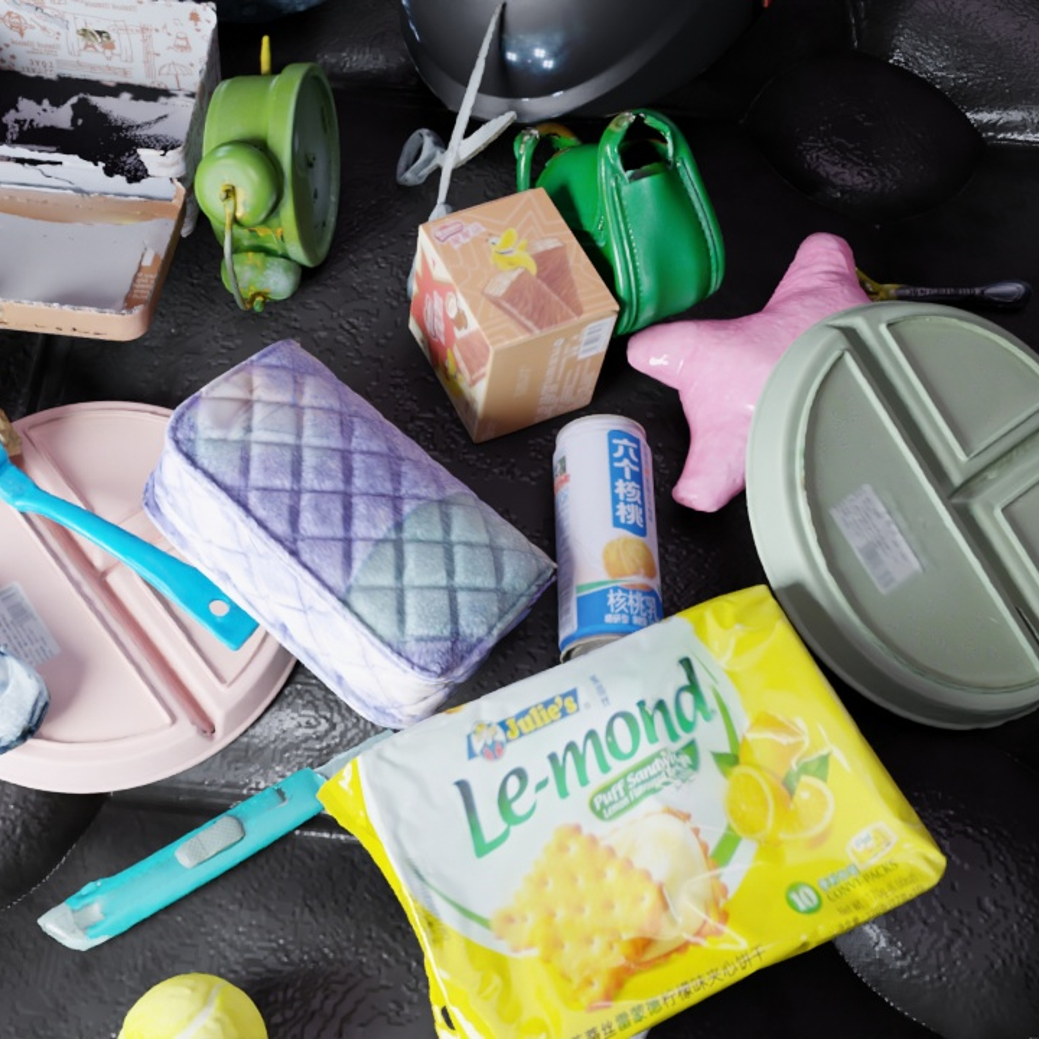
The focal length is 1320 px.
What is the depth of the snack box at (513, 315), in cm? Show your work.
Opposite edges: (454, 211), (568, 413)
True span across the line of sight ~ 13.1 cm
Span in pixels = sqrt((568 - 454)**2 + (413 - 211)**2) = 232 px
Distance = focal length * true span / span in pixels = 1320 * 13.1 / 232 = 74.5 cm
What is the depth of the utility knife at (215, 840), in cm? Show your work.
Opposite edges: (41, 925), (391, 735)
True span across the line of sight ~ 19.3 cm
Span in pixels = sqrt((391 - 41)**2 + (925 - 735)**2) = 398 px
Distance = focal length * true span / span in pixels = 1320 * 19.3 / 398 = 64.0 cm
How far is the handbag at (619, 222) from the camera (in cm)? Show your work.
Opposite edges: (554, 123), (641, 330)
True span across the line of sight ~ 12.7 cm
Span in pixels = sqrt((641 - 554)**2 + (330 - 123)**2) = 225 px
Distance = focal length * true span / span in pixels = 1320 * 12.7 / 225 = 74.5 cm
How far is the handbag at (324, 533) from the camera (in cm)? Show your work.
Opposite edges: (188, 397), (481, 662)
True span across the line of sight ~ 20.0 cm
Span in pixels = sqrt((481 - 188)**2 + (662 - 397)**2) = 395 px
Distance = focal length * true span / span in pixels = 1320 * 20.0 / 395 = 66.8 cm
